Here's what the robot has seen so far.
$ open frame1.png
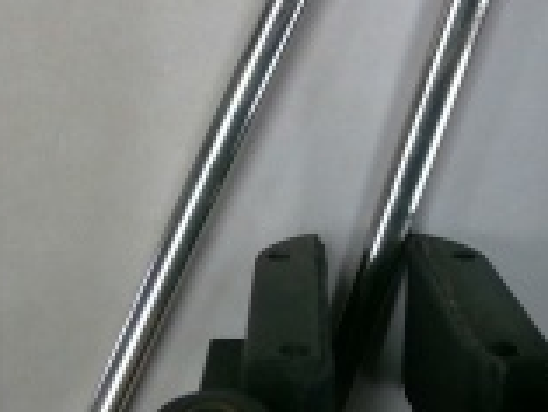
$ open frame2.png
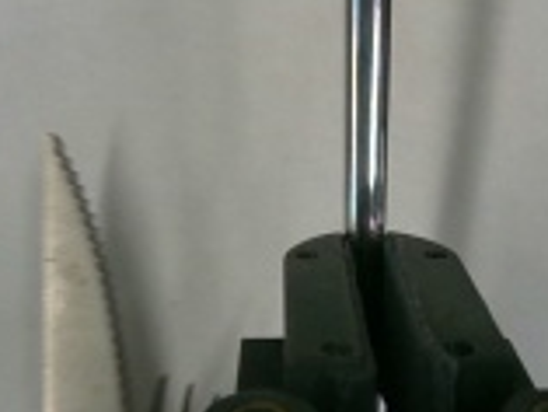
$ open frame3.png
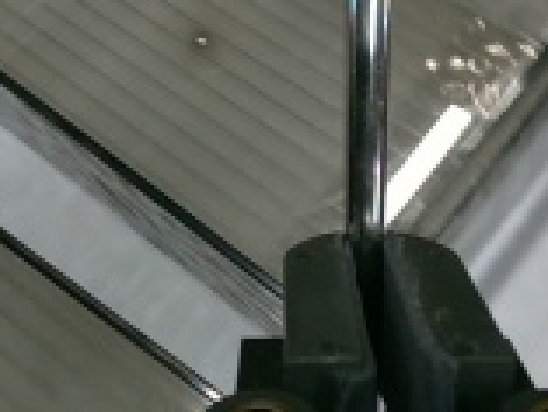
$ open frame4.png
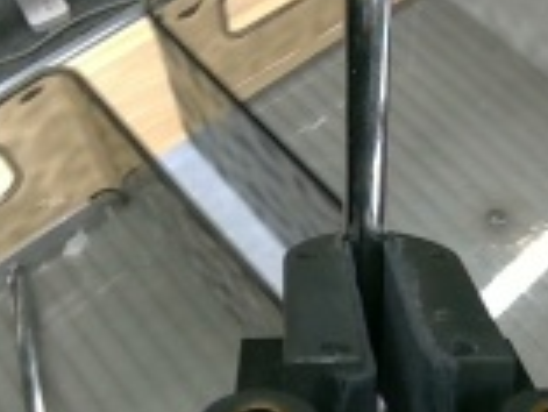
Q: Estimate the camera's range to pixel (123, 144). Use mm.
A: 266mm
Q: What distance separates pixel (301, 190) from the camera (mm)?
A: 254mm
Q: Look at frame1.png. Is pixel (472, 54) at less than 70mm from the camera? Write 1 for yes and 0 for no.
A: 0
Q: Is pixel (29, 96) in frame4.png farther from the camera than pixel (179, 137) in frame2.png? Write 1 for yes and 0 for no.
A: 1
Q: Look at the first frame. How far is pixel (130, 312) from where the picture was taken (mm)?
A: 113mm
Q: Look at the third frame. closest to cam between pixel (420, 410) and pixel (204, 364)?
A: Pixel (420, 410)
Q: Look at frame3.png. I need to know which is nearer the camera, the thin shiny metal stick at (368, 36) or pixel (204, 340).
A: The thin shiny metal stick at (368, 36)
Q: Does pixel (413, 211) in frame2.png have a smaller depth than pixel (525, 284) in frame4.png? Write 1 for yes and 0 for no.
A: 1
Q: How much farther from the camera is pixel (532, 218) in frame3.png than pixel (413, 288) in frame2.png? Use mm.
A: 176mm
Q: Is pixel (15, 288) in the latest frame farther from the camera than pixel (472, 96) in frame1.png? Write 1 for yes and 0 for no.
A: 1
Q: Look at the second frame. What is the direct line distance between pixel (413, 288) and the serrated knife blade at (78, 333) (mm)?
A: 86mm
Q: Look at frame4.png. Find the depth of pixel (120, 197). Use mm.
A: 330mm
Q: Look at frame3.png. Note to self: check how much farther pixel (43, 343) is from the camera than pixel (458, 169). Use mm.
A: 68mm
